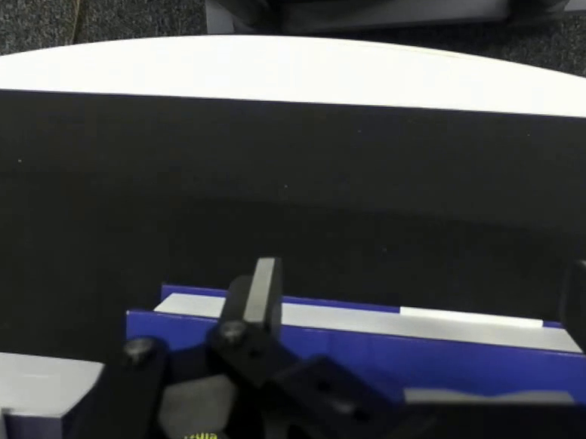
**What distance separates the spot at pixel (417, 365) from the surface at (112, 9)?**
93.6 cm

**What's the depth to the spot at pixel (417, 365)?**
18.6 cm

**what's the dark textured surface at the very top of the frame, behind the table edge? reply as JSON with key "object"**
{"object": "carpet"}

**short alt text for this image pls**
Gripper above a blue and white object on a table

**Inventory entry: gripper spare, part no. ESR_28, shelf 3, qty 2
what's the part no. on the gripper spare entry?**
The part number is ESR_28.

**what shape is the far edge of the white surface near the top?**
It's a gentle curve, bowing outward.

